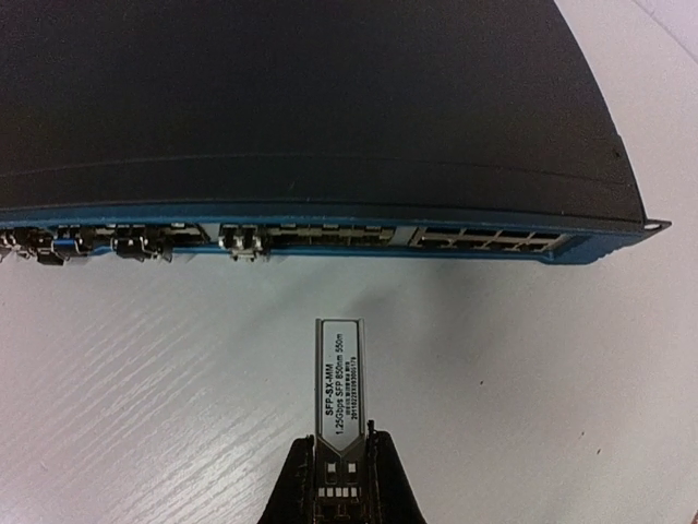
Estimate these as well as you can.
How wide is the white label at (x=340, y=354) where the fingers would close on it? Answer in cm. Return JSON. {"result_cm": 1.0}
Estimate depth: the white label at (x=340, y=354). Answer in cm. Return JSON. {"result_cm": 9.7}
